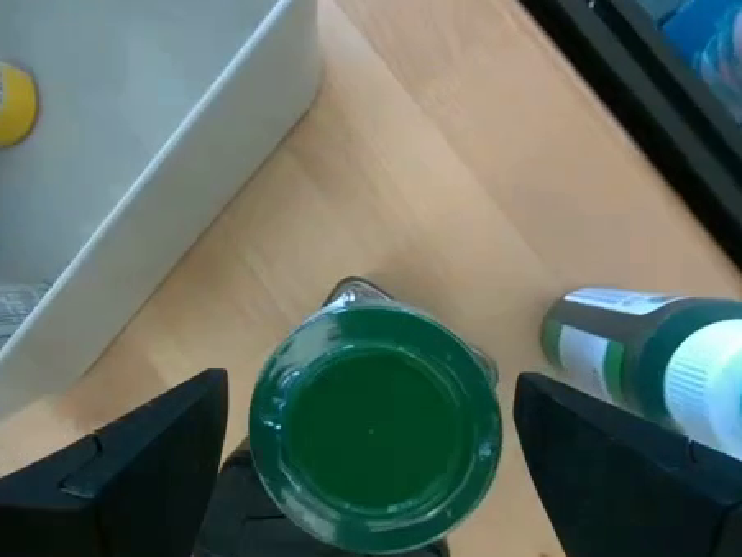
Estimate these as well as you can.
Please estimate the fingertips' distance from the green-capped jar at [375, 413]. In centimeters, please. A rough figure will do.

2

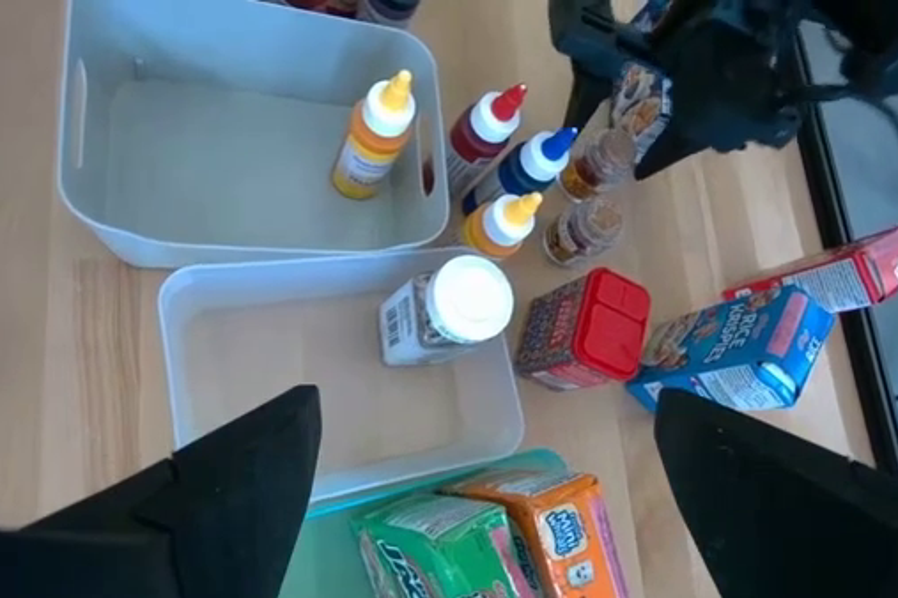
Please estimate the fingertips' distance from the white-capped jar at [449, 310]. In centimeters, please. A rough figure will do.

18

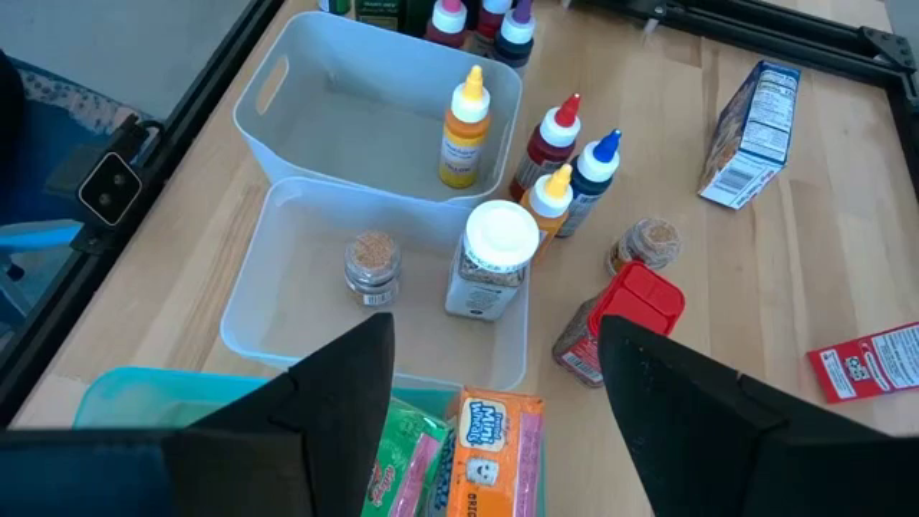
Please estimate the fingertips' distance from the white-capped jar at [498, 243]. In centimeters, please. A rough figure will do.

17

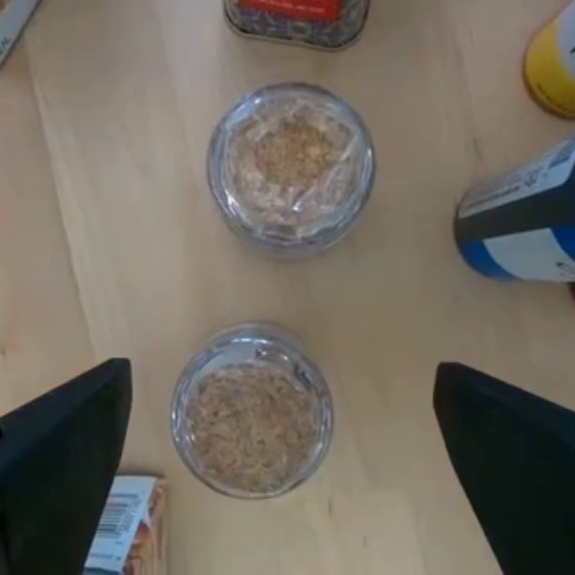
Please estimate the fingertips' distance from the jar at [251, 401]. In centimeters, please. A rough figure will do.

1

